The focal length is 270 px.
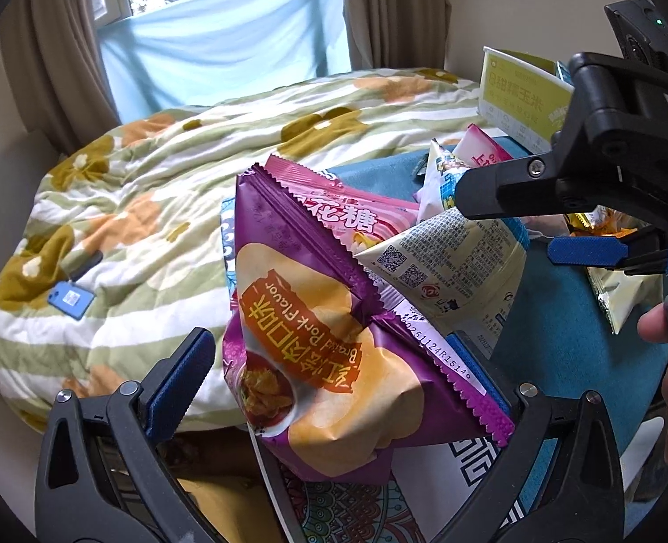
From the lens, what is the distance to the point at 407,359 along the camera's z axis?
72 millimetres

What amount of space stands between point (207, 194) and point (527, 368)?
65.9cm

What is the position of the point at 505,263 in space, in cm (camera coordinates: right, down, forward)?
(9.0, -0.3, 12.4)

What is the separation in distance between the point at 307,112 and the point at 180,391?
2.747ft

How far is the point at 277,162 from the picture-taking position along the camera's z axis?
19.4cm

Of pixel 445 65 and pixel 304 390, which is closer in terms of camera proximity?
pixel 304 390

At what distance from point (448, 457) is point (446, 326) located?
0.08 metres

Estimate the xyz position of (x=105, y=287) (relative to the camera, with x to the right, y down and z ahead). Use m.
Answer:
(-0.487, 0.045, 0.431)

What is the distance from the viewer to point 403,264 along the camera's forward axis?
0.13 metres

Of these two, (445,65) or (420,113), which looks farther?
(445,65)

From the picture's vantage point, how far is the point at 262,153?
657 millimetres

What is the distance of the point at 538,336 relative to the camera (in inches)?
6.23

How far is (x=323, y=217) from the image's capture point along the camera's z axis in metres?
0.15

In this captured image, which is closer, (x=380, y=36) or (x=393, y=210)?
(x=393, y=210)

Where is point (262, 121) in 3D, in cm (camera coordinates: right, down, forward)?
(-21.7, -45.1, 71.9)

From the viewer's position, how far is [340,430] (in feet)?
0.23

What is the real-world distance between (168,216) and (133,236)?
0.359ft

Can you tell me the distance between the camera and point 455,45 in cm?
95.6

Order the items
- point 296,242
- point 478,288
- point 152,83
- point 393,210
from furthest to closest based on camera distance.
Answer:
1. point 152,83
2. point 393,210
3. point 478,288
4. point 296,242

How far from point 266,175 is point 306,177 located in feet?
0.31

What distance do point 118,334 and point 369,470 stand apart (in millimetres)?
522

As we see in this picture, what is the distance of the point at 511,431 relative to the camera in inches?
2.15

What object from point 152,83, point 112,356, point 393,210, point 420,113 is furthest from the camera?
point 152,83
